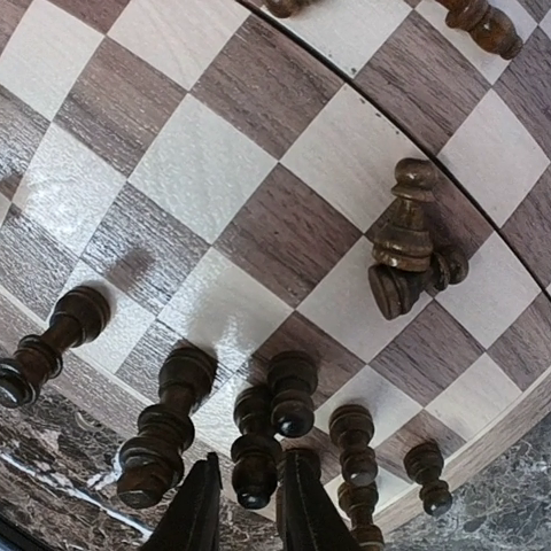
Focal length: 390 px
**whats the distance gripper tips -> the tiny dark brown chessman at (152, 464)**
2.8 centimeters

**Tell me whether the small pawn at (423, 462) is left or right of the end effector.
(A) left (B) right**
B

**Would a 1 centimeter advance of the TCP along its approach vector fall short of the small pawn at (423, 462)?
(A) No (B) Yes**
B

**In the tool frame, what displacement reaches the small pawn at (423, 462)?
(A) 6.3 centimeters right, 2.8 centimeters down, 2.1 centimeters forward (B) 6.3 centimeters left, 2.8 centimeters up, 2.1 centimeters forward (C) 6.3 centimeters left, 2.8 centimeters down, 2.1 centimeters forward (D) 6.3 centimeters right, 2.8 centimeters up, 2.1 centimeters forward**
A

